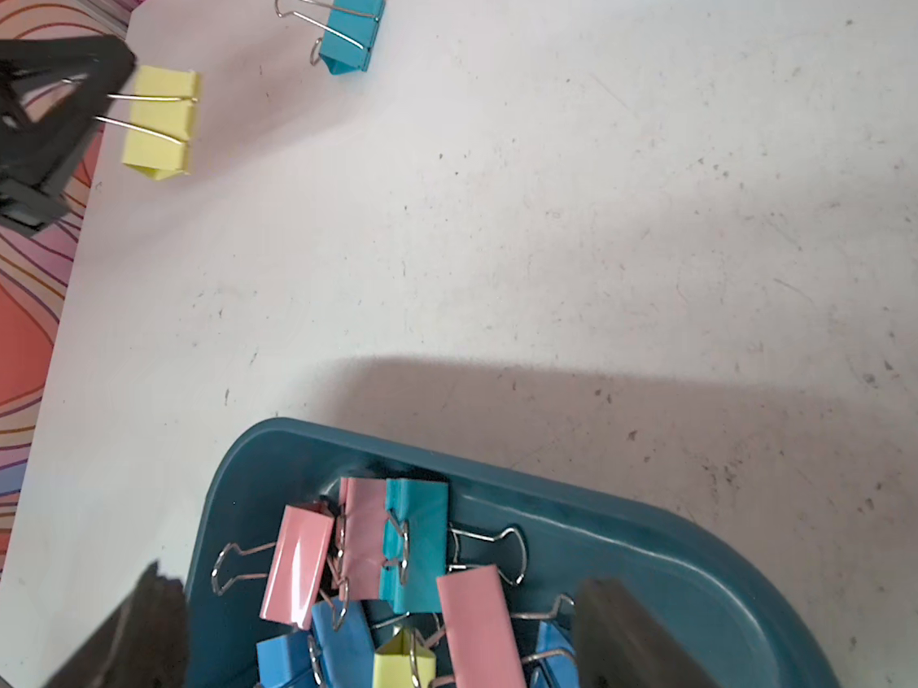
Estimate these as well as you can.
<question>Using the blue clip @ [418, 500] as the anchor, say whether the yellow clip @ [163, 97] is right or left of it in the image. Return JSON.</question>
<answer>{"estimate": "left"}</answer>
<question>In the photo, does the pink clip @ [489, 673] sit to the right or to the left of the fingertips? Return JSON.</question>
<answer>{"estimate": "right"}</answer>
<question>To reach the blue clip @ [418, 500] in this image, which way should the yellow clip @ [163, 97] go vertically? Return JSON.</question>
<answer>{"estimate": "down"}</answer>
